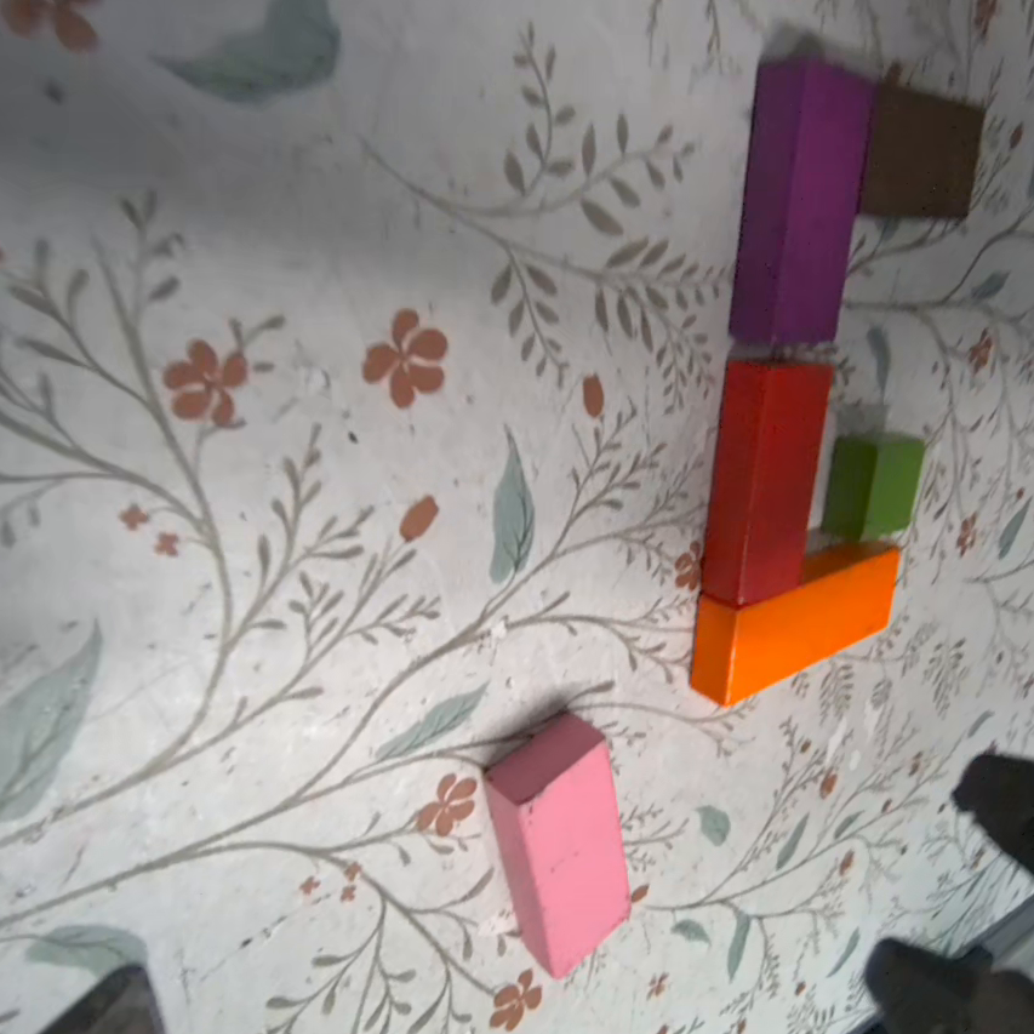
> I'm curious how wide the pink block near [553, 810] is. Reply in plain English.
It measures about 3.1 cm.
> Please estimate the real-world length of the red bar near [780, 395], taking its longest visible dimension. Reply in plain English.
6.0 cm, roughly.
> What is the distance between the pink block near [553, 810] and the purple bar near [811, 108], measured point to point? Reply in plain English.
The distance is about 15.8 cm.
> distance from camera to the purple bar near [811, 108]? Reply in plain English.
Close to 18.1 cm.
